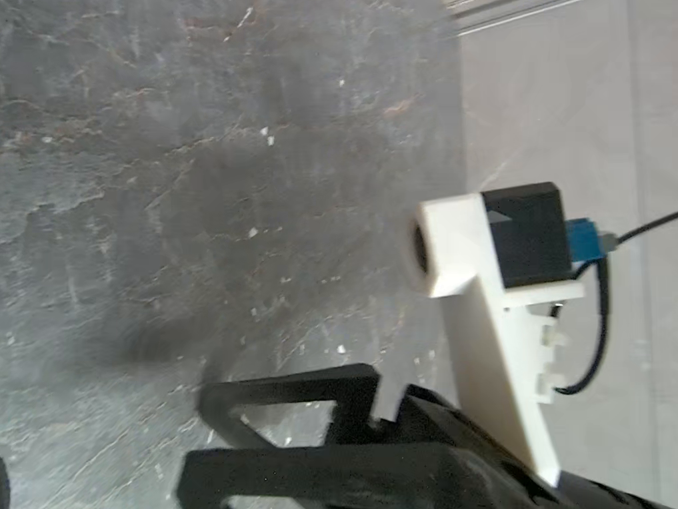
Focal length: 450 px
Please tell me the depth of the spot at pixel <293, 355> as seen from the camera. Report lengths in millimetres.
About 262 millimeters
Does the spot at pixel <545, 328> fall at a range of less than 78 millimeters from the camera? Write 1 for yes and 0 for no.
0
farther from camera: the spot at pixel <431, 269> than the spot at pixel <619, 99>? Write 1 for yes and 0 for no.
0
Please report the distance between the lens and the spot at pixel <485, 195>. Report lengths in millimetres.
About 156 millimeters
Could you estimate how far the spot at pixel <355, 7> is from the camera, in millimetres?
About 351 millimeters
